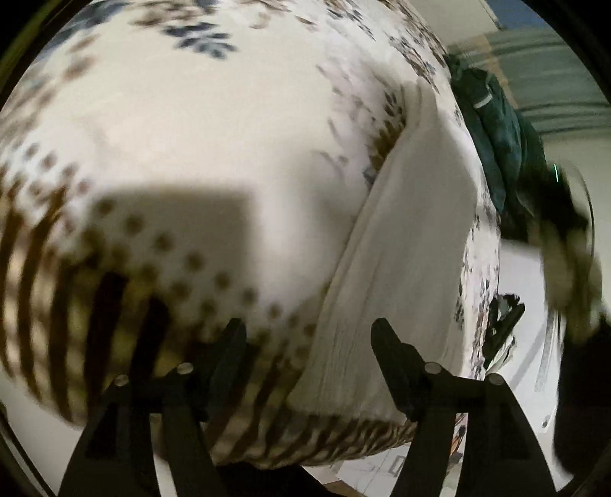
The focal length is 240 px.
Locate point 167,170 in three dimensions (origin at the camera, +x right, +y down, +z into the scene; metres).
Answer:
(-0.084, -0.051, 0.111)

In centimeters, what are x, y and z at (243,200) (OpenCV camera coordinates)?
(-4.4, -3.6, 14.3)

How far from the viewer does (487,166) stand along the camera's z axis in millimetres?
685

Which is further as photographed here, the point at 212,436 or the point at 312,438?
the point at 312,438

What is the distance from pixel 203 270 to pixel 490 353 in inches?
39.16

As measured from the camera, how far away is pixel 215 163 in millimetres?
130

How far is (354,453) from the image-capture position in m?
0.231

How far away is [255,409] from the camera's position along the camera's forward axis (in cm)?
14.4

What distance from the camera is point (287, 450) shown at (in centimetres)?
16.3

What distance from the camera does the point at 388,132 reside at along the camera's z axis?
26.0cm

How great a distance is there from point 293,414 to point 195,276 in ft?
0.457

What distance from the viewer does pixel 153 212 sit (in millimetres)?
107

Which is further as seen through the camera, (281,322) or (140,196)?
(281,322)

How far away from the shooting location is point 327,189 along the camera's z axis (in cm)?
19.0

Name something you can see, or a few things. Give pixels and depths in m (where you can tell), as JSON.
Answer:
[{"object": "white knit garment", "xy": [405, 245]}, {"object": "floral blanket", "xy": [229, 134], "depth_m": 0.135}]

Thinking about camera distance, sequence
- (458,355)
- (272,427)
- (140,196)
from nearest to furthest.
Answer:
(140,196) < (272,427) < (458,355)

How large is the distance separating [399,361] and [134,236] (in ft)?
0.465

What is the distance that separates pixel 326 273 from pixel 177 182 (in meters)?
0.129
